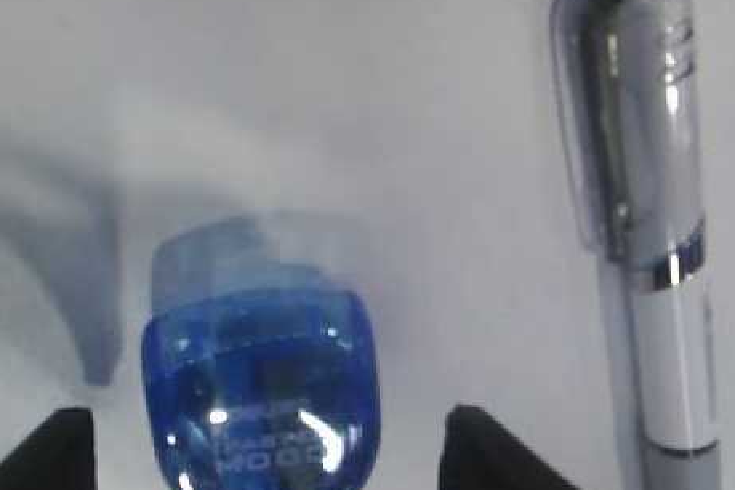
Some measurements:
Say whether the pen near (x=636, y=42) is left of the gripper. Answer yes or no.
no

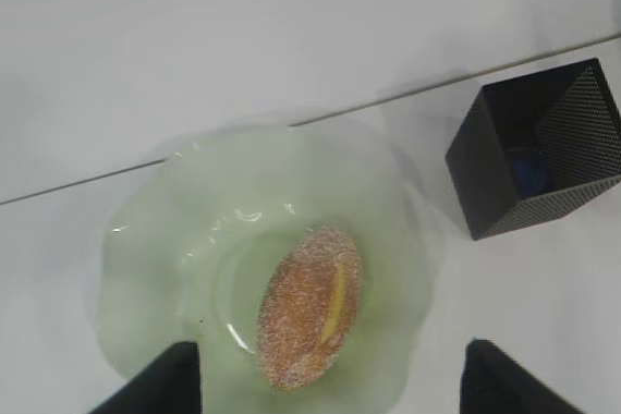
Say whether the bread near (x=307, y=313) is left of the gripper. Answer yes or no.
yes

